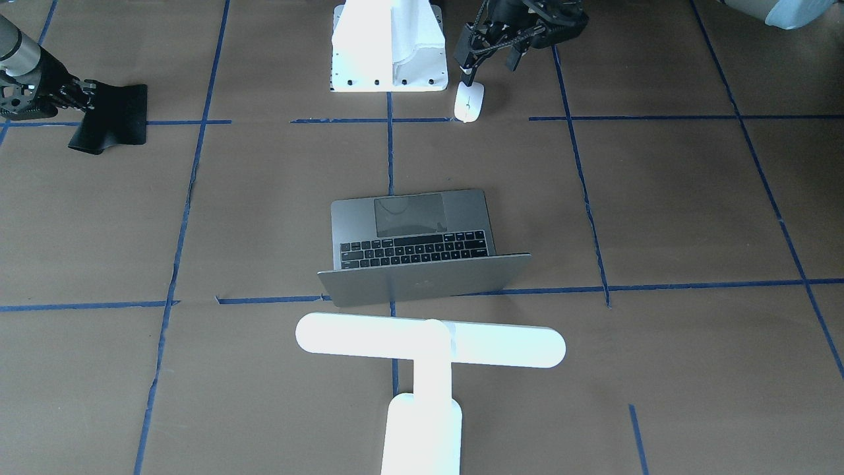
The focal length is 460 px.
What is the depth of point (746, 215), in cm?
93.5
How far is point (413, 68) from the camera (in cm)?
104.1
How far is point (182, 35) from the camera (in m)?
1.069
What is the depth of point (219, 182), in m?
0.918
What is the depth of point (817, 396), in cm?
79.4
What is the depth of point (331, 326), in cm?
46.7
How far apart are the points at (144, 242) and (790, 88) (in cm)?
147.0
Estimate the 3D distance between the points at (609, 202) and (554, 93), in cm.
30.1
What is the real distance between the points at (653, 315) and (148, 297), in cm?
92.0
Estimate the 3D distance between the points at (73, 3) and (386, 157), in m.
0.872
